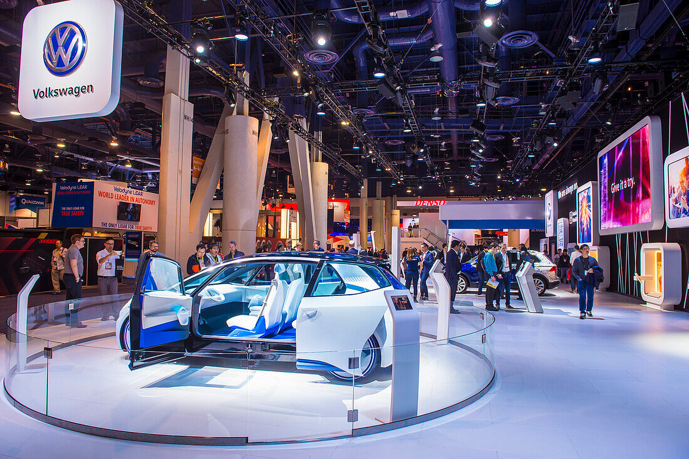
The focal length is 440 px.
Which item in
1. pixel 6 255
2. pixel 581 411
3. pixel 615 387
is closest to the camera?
pixel 581 411

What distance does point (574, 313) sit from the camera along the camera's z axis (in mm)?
9844

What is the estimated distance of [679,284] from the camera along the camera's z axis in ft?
33.1

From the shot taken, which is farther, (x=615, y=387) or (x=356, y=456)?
(x=615, y=387)

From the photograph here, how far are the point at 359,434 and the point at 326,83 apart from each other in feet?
36.8

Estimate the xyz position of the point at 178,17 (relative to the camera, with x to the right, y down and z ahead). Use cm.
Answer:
(-387, -492, 1030)

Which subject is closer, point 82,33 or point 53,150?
point 82,33

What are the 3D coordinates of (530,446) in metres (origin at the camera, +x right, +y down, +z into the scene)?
(1.30, 1.52, 3.10)

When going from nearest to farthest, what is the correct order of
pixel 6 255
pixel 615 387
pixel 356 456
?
pixel 356 456 < pixel 615 387 < pixel 6 255

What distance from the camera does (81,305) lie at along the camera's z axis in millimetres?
6238

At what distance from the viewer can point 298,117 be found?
16562mm

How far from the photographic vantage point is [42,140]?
1728 cm

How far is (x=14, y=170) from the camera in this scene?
24.9 metres

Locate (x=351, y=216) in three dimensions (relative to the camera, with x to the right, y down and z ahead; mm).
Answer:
(559, -1145, 37656)

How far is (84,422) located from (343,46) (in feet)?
41.7

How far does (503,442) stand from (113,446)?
8.86 ft

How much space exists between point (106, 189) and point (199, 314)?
11796mm

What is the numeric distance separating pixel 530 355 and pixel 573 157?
19.4m

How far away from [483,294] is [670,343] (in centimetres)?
683

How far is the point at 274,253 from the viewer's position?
5090mm

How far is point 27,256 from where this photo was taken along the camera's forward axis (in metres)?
12.1

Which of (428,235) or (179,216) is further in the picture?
(428,235)

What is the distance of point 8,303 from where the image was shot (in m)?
10.1
